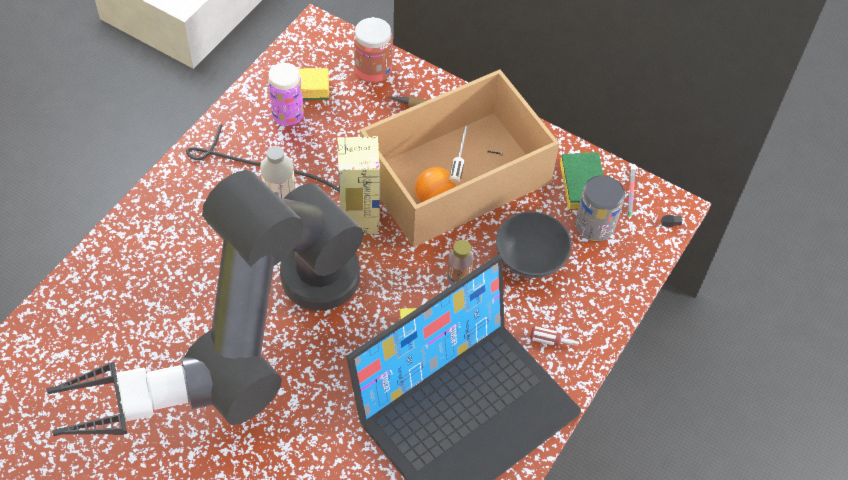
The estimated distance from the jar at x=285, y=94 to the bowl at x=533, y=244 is 0.54 m.
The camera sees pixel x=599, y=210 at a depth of 2.09 m.
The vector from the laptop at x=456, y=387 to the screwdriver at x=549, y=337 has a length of 0.18 m.
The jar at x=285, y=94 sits 2.22 m from the camera.
